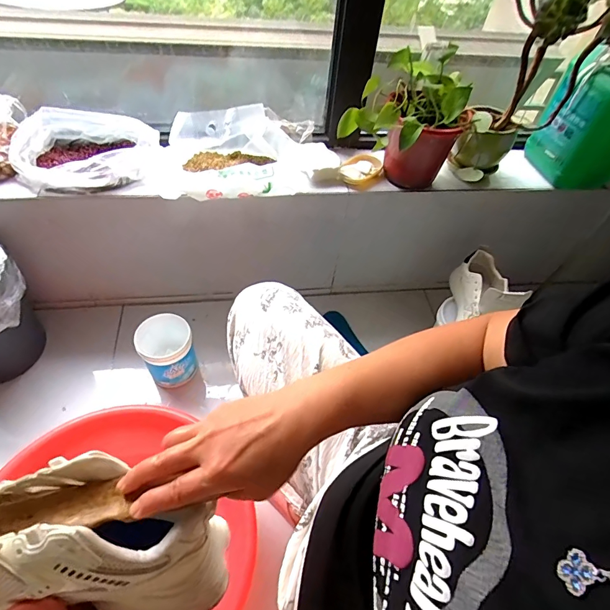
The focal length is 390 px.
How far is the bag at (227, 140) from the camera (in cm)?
77.0
